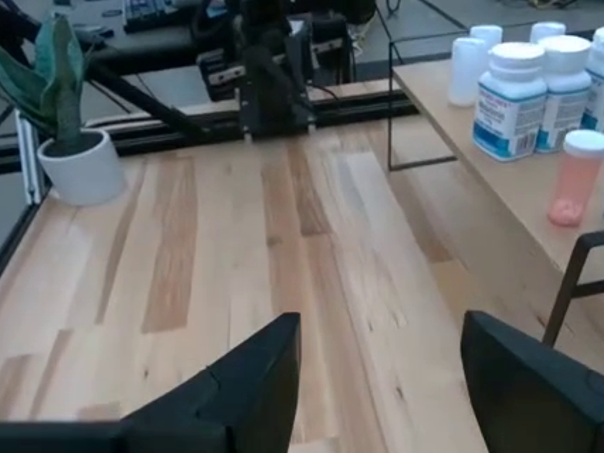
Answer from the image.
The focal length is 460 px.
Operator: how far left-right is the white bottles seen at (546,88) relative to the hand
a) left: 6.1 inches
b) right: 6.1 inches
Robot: b
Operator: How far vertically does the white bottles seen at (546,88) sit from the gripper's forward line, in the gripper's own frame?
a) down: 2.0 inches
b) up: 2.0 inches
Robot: b
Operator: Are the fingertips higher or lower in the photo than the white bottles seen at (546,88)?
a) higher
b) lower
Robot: b
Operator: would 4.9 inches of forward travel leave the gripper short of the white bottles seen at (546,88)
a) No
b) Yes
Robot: b
